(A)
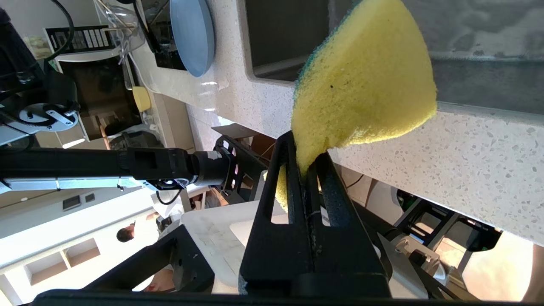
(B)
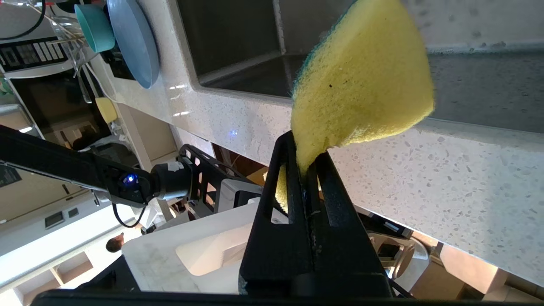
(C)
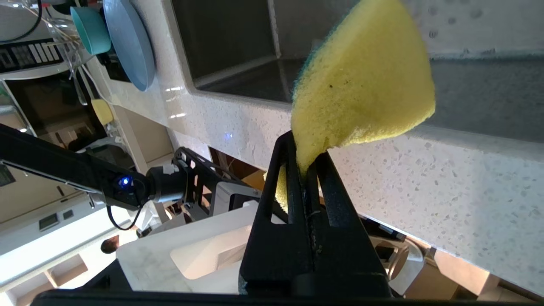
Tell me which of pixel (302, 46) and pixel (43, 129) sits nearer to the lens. pixel (302, 46)
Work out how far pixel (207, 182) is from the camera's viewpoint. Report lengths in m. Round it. 0.6
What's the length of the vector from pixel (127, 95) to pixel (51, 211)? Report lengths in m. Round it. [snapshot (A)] 2.5
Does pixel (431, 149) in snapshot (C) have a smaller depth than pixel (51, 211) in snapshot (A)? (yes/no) yes
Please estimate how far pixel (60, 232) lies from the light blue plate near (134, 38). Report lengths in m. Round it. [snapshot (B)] 3.3
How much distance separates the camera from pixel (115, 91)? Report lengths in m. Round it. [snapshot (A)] 1.3
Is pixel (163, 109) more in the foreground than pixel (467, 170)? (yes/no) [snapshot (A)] no
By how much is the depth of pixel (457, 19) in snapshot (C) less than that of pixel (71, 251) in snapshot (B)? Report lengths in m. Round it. 2.8
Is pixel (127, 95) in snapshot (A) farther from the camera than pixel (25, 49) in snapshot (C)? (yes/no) yes
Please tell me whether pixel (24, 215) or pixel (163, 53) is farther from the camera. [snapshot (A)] pixel (24, 215)
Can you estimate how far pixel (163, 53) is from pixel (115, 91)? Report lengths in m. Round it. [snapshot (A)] 0.6
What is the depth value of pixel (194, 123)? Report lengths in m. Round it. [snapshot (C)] 0.5
